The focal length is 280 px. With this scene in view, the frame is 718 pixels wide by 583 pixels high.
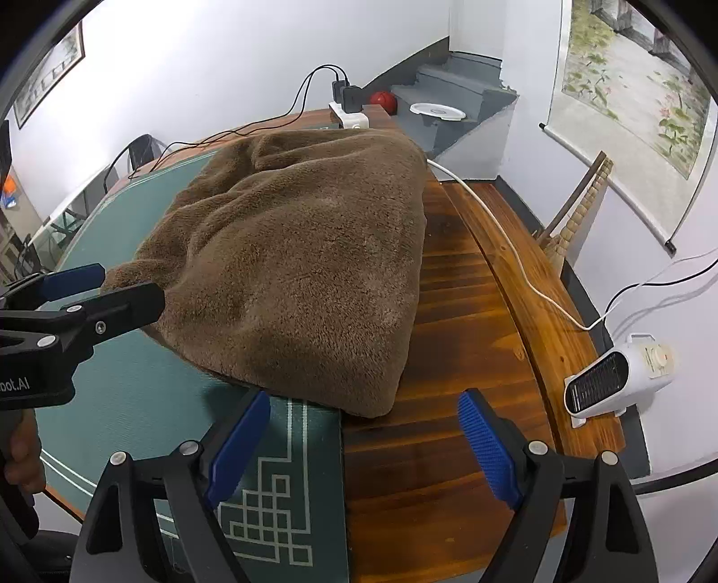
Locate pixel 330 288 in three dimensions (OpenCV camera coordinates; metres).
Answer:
(-0.019, -0.016, 0.159)

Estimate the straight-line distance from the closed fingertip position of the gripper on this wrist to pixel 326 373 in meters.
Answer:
0.034

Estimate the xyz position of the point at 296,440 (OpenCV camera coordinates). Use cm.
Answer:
(-4.7, 8.9, 18.0)

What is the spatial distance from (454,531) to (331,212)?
231mm

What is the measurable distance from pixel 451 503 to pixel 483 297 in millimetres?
182

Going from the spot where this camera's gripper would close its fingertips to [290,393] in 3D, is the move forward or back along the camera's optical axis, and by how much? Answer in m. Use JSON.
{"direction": "forward", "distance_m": 0.041}

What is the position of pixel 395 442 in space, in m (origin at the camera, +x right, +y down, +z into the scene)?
(0.023, 0.089, 0.179)

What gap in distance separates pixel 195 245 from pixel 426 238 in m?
0.229

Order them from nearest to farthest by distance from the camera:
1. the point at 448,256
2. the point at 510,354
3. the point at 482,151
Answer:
the point at 510,354 < the point at 448,256 < the point at 482,151

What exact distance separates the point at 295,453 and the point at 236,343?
3.47 inches

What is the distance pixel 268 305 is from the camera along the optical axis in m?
0.155

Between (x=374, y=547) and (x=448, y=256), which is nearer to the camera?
(x=374, y=547)

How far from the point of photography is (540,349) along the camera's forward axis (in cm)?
54.0

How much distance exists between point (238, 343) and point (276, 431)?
76mm

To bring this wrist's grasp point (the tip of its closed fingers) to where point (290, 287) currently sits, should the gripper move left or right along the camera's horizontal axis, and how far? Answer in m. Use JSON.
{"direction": "left", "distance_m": 0.043}

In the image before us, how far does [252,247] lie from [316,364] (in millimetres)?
83

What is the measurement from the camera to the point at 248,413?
8.8cm

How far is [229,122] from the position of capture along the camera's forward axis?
1498 millimetres

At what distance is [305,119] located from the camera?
0.593m

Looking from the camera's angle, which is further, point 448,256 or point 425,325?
point 448,256

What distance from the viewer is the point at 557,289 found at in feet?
2.116

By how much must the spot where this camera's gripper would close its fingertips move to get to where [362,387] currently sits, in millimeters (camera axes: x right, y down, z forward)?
(-1, 5, 28)

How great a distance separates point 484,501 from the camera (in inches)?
5.81

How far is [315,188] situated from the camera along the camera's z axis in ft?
0.589

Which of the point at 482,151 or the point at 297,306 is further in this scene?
the point at 482,151

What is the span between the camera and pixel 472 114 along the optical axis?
1.089 metres

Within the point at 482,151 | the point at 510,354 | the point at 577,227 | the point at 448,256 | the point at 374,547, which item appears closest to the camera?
the point at 374,547
